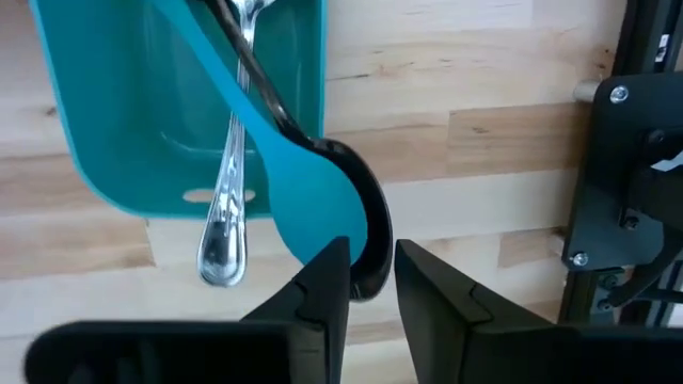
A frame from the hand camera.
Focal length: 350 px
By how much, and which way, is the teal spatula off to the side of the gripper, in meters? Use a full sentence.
The lateral offset of the teal spatula from the gripper fingertips is 0.021 meters left.
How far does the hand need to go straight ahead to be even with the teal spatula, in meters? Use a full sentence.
The along-axis distance from the fingertips to the teal spatula works out to 0.032 meters.
